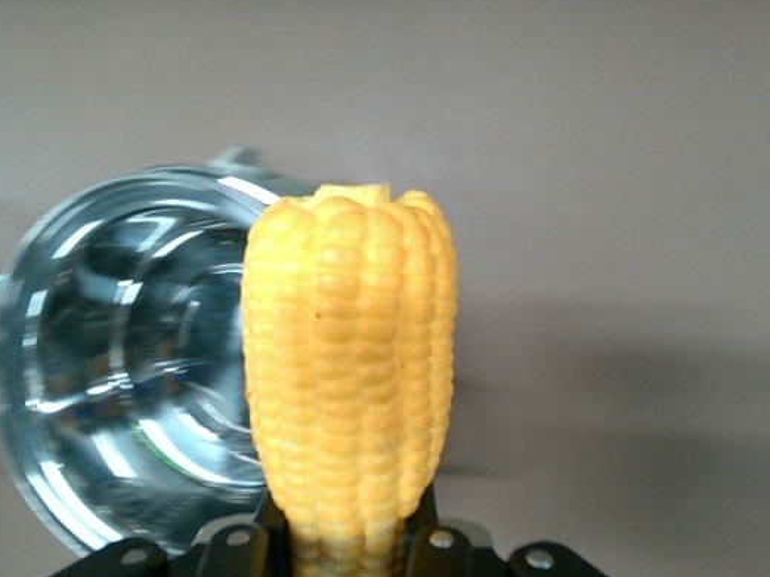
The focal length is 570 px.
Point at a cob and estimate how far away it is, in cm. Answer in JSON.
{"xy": [352, 373], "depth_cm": 11.3}
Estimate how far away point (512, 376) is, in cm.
40.7
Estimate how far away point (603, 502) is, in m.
0.397
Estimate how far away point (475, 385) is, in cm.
41.4
